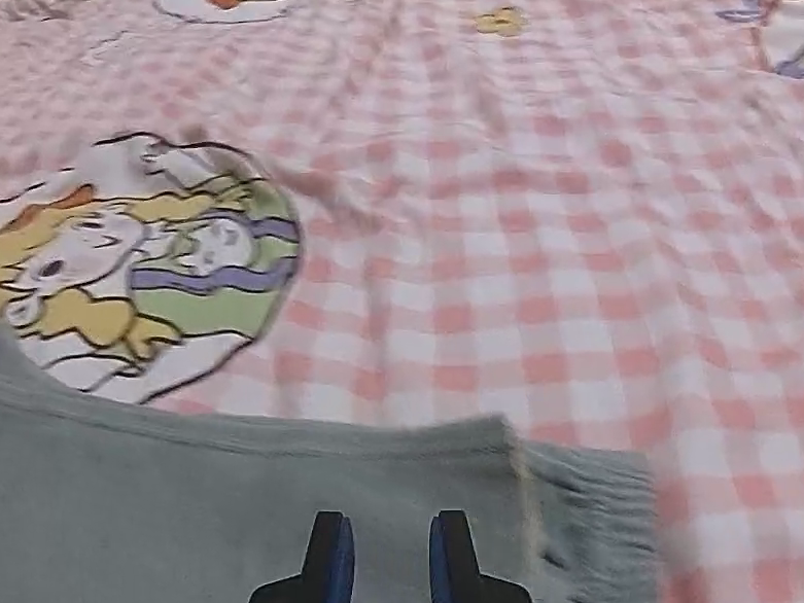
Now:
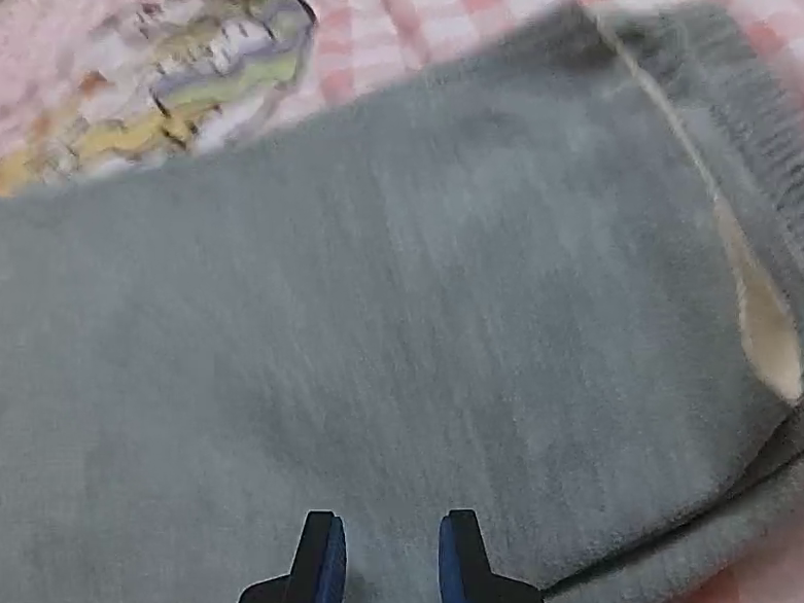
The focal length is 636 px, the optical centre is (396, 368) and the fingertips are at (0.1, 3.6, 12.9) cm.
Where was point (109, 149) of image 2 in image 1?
[75, 329]
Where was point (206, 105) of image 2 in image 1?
[170, 332]
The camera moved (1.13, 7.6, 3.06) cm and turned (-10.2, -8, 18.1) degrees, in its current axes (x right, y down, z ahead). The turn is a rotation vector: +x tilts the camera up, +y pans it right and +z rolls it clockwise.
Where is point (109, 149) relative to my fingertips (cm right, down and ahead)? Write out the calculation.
Match in image 1: (75, 329)
Lens distortion: too large to triangulate
Estimated depth ≈ 27.1 cm
Right of the camera ≈ -13.8 cm
Down from the camera ≈ -10.5 cm
Offset = (right, down, depth) − fingertips = (-13.8, -10.5, 27.1) − (0.1, 3.6, 12.9) = (-13.9, -14.1, 14.2) cm
Would the fingertips close on that exact spot? no
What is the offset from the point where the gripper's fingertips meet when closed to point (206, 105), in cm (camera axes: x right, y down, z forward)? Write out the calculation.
Match in image 1: (170, 332)
Lens distortion: too large to triangulate
Estimated depth ≈ 26.5 cm
Right of the camera ≈ -8.7 cm
Down from the camera ≈ -12.1 cm
Offset = (right, down, depth) − fingertips = (-8.7, -12.1, 26.5) − (0.1, 3.6, 12.9) = (-8.8, -15.7, 13.6) cm
Would the fingertips close on that exact spot? no
